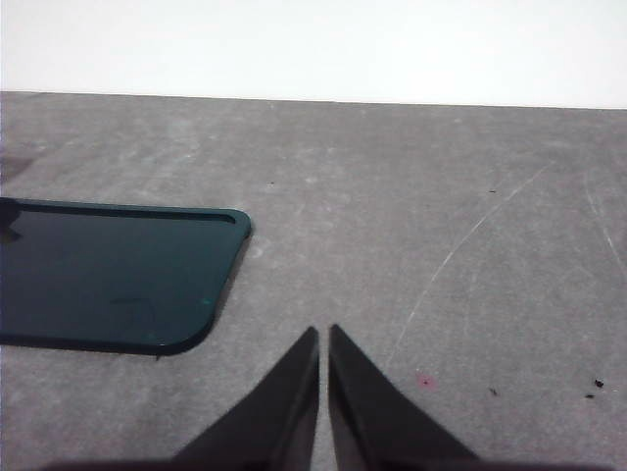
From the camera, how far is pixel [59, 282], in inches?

12.7 inches

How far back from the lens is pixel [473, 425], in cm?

23.4 centimetres

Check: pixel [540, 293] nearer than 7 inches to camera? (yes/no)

No

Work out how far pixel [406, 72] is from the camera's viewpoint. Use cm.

66.0 centimetres

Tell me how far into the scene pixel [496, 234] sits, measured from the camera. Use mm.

389 millimetres

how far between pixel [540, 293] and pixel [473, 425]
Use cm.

13.2 centimetres

